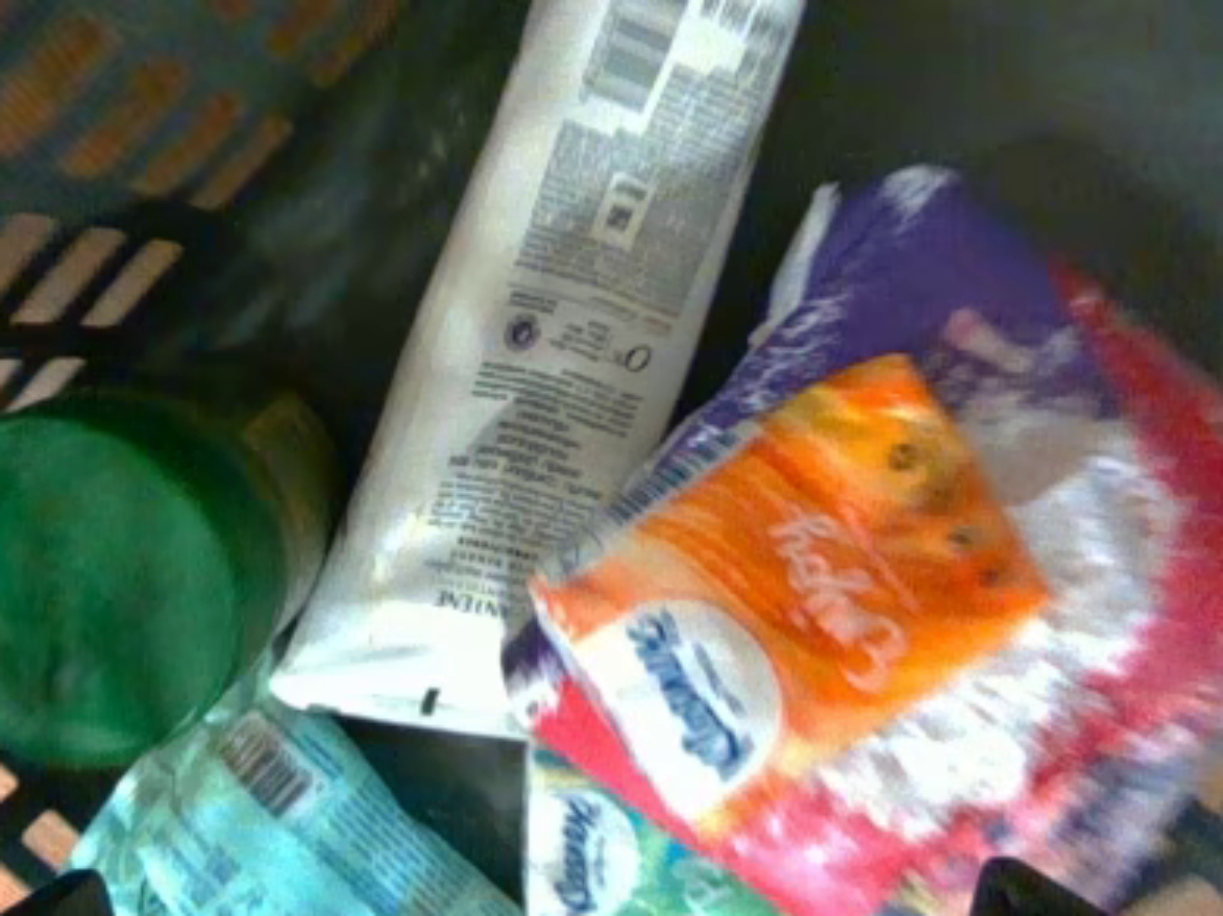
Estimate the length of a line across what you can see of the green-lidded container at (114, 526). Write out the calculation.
Real span ≈ 5.5 cm
Edge pixels: (29, 413), (220, 691)
Span in the image = √((220 − 29)² + (691 − 413)²) = 337 px
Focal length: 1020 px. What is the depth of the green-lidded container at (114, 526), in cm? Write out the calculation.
Distance from the camera = focal length × real span / span in the image = 1020 × 5.5 / 337 = 16.6 cm
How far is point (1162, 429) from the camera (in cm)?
17.5
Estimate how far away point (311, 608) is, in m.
0.23
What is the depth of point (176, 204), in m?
0.22
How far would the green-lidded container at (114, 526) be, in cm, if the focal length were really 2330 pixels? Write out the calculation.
Distance from the camera = focal length × real span / span in the image = 2330 × 5.5 / 337 = 38.0 cm
